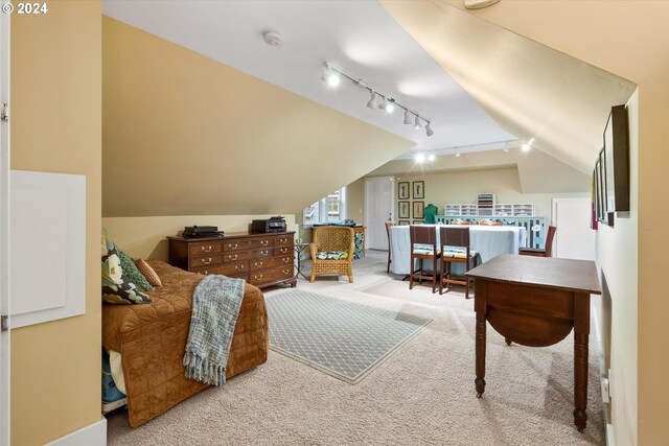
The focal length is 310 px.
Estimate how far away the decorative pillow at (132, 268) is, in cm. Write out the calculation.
Endpoints: (117, 249), (149, 291)
True size ≈ 40.1 cm
Apparent size = √((149 - 117)² + (291 - 249)²) = 53 px
Distance = focal length · true size / apparent size = 310 · 40.1 / 53 = 234.5 cm
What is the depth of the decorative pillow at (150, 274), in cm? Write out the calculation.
Endpoints: (137, 259), (160, 287)
True size ≈ 30.3 cm
Apparent size = √((160 - 137)² + (287 - 259)²) = 36 px
Distance = focal length · true size / apparent size = 310 · 30.3 / 36 = 260.9 cm
